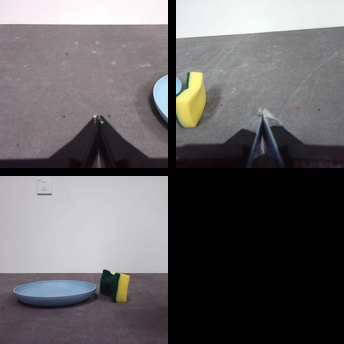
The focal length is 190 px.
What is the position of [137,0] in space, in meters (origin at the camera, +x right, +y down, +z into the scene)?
(0.202, -0.316, 0.707)

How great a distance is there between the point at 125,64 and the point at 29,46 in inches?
11.08

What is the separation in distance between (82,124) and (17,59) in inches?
10.84

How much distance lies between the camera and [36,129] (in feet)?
0.94

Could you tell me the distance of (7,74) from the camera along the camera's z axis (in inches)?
16.55

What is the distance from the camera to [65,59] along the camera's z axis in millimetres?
486

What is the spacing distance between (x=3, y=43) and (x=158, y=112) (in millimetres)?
477

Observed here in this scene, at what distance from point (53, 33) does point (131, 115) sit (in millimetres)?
449

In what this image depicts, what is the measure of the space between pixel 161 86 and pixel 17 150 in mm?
262

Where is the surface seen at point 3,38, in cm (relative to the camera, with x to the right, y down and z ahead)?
(-24.7, -14.0, 60.6)

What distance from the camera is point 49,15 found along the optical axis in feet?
2.38

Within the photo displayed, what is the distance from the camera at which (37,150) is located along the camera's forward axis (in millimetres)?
256

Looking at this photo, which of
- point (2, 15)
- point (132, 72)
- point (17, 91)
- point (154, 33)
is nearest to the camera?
point (17, 91)

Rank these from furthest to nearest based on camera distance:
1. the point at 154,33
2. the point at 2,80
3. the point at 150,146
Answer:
the point at 154,33 > the point at 2,80 > the point at 150,146

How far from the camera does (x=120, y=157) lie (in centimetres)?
7.8

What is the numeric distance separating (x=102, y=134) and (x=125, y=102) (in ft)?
0.81

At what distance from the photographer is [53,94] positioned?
360mm

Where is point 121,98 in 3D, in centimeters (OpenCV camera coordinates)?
(7.0, 2.8, 34.8)

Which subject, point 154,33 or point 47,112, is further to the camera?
point 154,33

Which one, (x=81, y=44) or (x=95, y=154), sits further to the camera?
(x=81, y=44)

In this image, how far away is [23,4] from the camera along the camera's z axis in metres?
0.70

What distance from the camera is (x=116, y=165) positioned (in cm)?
6.9

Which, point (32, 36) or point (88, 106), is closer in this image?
point (88, 106)
